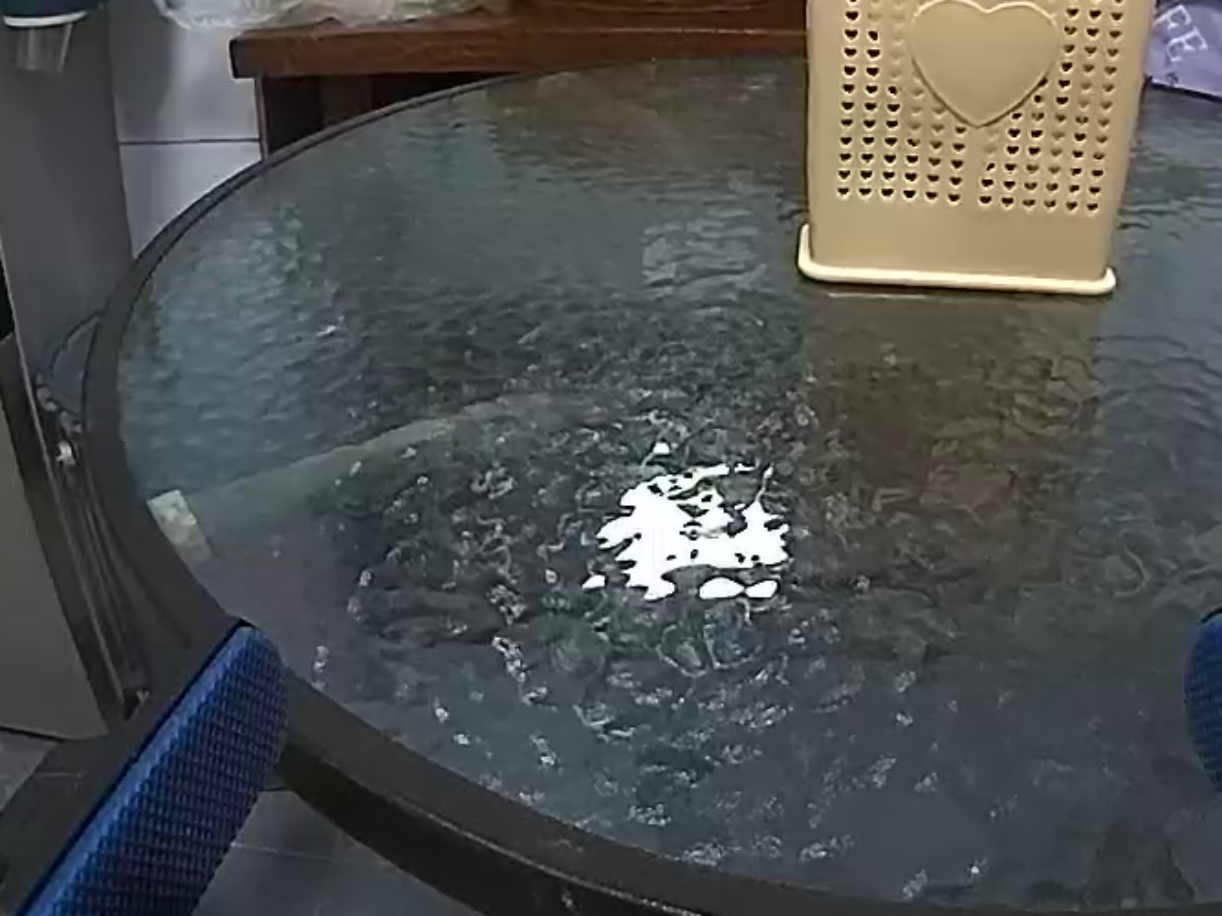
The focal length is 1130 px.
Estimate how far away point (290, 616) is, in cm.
26.5
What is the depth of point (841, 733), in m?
0.237
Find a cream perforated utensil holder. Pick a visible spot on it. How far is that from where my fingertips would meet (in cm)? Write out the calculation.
Where the fingertips would meet: pixel (737, 586), depth ≈ 13.1 cm
Cream perforated utensil holder: pixel (971, 41), depth ≈ 41.5 cm
Ahead = object depth - fingertip depth = 41.5 - 13.1 = 28.4 cm
Right of the fingertips ≈ 8.9 cm
Down from the fingertips ≈ -13.1 cm
Total distance = √(ahead² + right² + down²) = √(28.4² + 8.9² + (-13.1)²) = 32.5 cm
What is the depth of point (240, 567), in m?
0.282
